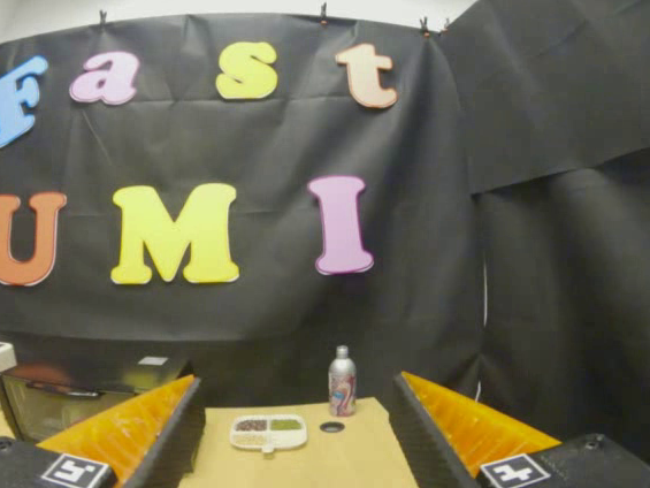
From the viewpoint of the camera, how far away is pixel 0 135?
0.730 metres

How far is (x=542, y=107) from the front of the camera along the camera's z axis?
735 mm

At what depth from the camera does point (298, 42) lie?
103.1 cm

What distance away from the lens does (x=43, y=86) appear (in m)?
0.789

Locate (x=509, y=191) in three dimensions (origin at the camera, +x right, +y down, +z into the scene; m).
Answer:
(0.492, -0.153, 0.889)

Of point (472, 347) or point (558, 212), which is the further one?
point (472, 347)

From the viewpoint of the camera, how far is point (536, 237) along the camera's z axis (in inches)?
31.85

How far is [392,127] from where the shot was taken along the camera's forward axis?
1.024m

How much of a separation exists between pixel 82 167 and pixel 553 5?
136.9 centimetres

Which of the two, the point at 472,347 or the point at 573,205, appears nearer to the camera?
the point at 573,205

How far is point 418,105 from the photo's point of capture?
3.417ft

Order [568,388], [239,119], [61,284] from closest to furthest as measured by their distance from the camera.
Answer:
[568,388] < [61,284] < [239,119]

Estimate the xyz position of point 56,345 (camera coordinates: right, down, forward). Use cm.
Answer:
(-70.9, 31.8, 76.5)

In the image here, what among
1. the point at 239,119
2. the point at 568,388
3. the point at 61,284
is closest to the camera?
the point at 568,388

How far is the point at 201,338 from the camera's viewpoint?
0.905 m

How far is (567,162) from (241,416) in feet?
3.339

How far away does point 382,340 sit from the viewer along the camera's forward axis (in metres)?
0.992

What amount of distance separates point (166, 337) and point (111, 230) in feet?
1.168

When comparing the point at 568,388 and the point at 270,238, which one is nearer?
the point at 568,388

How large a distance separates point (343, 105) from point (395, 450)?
3.307ft

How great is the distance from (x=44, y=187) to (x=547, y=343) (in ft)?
4.633

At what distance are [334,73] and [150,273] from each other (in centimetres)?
85.6

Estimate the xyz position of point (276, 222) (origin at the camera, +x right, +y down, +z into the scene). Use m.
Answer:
(-0.127, -0.063, 0.969)
